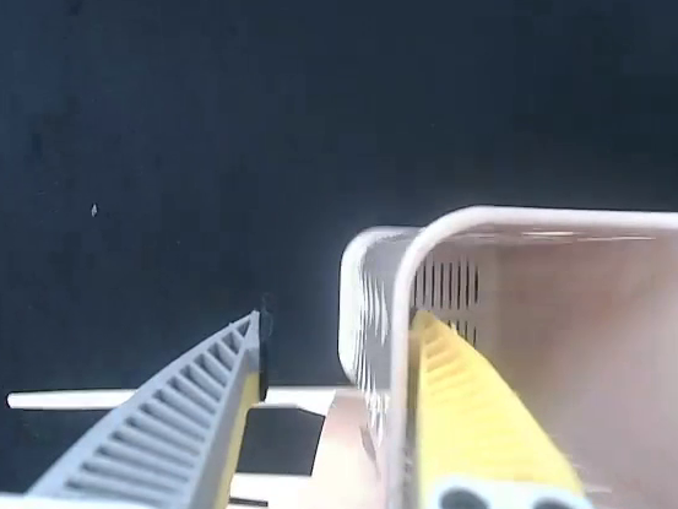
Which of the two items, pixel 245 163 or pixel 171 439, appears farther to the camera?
pixel 245 163

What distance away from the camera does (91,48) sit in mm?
290

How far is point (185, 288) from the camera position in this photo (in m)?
0.274

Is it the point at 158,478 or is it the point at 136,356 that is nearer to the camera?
the point at 158,478

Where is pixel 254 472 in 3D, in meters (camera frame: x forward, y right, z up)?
(0.259, -0.039, -0.101)

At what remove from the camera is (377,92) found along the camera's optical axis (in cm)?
28.9

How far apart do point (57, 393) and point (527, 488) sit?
9.84 inches

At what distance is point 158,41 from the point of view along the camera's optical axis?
0.291 metres

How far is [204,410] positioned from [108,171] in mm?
217

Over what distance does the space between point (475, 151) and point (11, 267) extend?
0.784 ft

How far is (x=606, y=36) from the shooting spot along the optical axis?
11.61 inches

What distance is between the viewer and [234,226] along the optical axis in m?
0.278

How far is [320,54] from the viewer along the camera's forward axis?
11.47 inches

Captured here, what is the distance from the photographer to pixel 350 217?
0.280 meters

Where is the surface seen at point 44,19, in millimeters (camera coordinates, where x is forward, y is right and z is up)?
(291, -155, 124)

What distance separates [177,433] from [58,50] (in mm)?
268

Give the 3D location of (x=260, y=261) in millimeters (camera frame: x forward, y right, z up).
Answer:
(276, -39, -4)

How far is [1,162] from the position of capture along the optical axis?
0.281 metres

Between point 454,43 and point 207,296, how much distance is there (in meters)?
0.183

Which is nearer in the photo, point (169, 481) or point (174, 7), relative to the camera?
point (169, 481)

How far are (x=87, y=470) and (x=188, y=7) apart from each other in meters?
0.270
